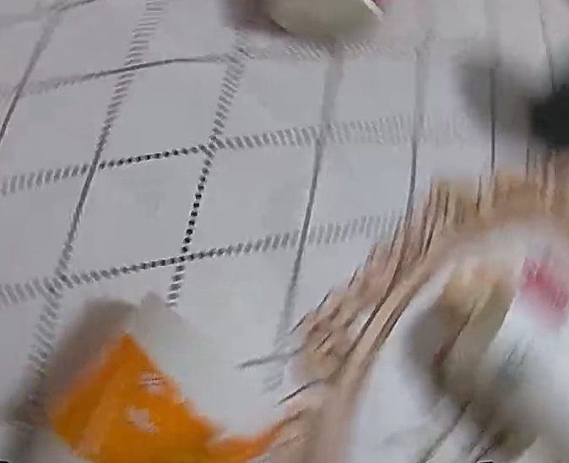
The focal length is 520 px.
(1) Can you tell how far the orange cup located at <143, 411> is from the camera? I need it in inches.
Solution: 6.4 inches
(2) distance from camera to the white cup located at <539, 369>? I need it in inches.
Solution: 9.2 inches
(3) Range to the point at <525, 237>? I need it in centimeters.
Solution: 31.6 centimeters
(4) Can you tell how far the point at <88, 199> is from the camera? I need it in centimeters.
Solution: 25.7 centimeters
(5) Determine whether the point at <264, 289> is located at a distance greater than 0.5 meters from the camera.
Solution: nope
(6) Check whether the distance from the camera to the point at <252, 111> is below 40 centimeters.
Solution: yep
